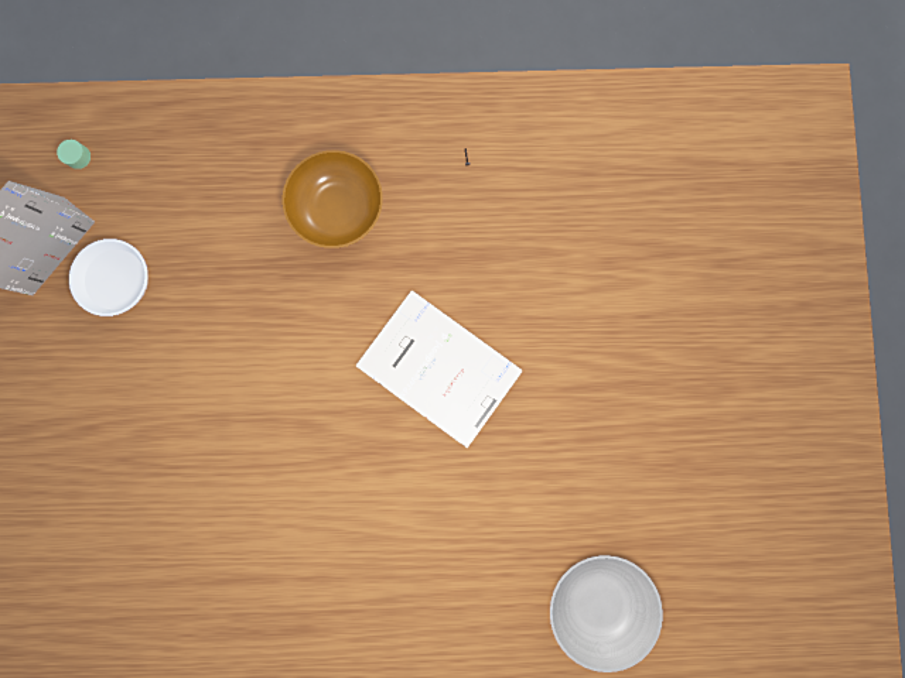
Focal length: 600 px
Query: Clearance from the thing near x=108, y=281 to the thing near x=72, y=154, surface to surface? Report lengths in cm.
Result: Around 11.6 centimeters.
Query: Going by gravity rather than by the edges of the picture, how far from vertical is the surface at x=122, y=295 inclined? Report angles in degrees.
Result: Around 90 degrees.
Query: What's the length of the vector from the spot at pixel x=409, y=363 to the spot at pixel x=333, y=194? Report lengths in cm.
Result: Around 25.9 centimeters.
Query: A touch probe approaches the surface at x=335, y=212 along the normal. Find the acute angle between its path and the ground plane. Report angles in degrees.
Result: Around 90 degrees.
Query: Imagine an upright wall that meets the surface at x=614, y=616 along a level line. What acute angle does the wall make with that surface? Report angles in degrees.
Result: Around 89 degrees.
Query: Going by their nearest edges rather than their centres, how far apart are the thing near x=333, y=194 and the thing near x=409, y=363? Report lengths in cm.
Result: Around 9.5 centimeters.
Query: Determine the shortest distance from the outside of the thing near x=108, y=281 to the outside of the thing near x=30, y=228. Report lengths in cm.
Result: Around 2.6 centimeters.
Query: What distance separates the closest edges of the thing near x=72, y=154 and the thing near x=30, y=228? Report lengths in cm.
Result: Around 4.3 centimeters.
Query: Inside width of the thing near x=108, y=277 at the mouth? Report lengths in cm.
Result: Around 9.8 centimeters.
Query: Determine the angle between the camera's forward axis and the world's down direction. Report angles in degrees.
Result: Around 5 degrees.
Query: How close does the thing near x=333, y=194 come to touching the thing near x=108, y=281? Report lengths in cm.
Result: Around 20.0 centimeters.
